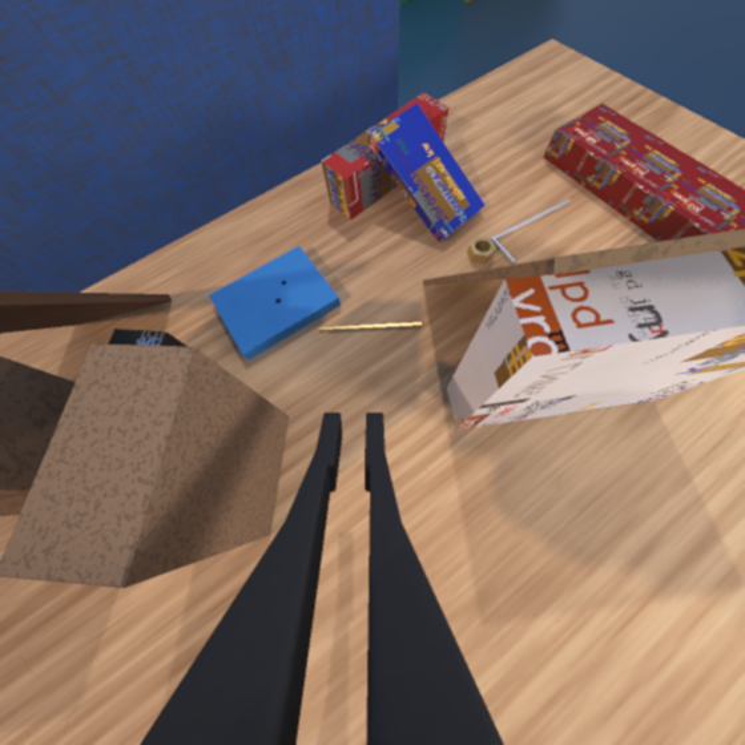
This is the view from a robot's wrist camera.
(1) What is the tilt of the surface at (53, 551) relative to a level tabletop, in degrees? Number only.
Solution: 0
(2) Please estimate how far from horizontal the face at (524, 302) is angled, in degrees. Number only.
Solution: 0
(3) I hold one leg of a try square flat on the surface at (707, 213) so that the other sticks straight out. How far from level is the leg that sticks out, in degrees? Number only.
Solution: 90
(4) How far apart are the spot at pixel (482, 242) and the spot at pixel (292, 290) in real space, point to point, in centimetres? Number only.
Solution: 16.6
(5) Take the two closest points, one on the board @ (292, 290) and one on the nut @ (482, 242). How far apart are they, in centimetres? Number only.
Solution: 11.8
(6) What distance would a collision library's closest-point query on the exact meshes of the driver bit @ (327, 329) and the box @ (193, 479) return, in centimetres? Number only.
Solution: 7.1
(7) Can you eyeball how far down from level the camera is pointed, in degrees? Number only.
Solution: 69
